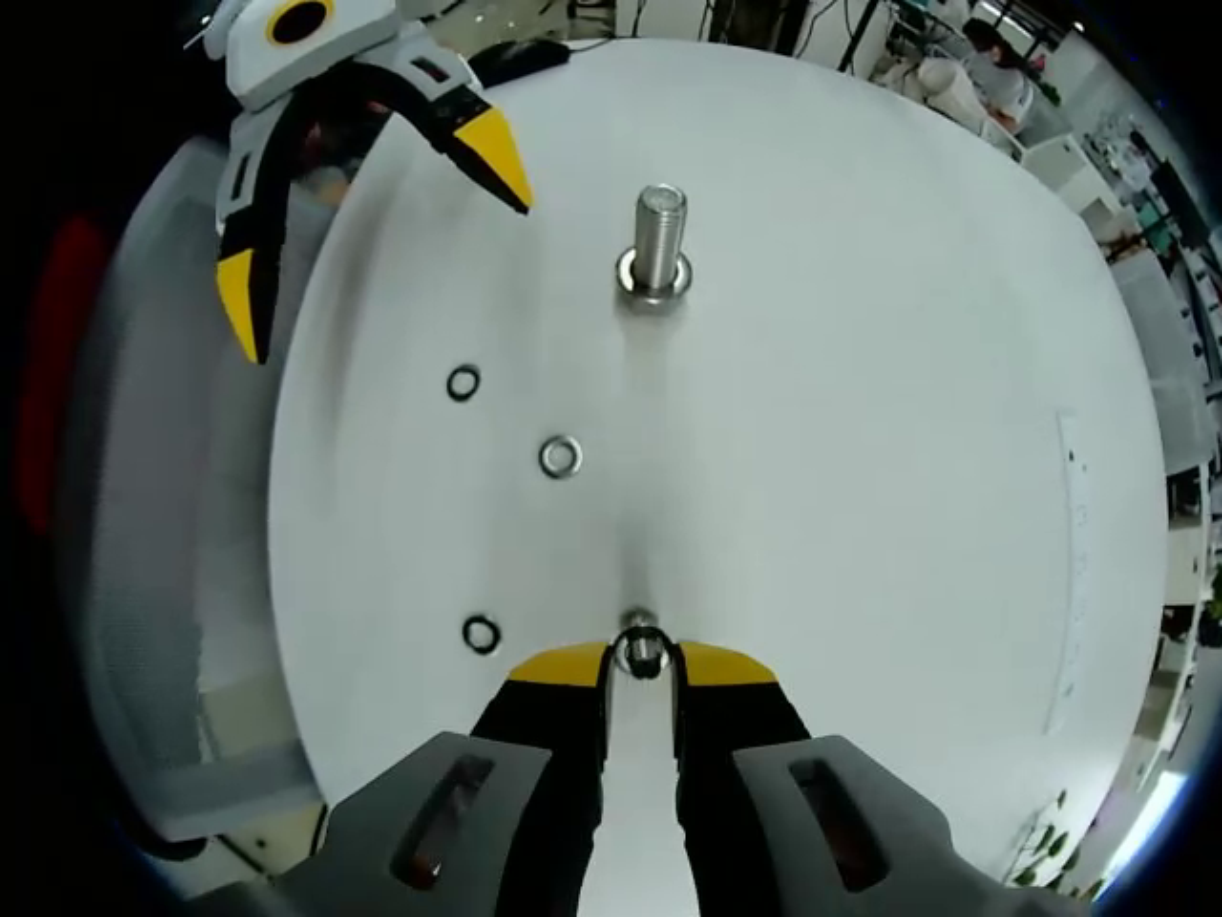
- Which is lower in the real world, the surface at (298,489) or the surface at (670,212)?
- the surface at (298,489)
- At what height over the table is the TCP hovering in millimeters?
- 43mm
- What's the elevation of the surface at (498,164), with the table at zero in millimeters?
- 79mm
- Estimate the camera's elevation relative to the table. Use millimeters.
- 176mm
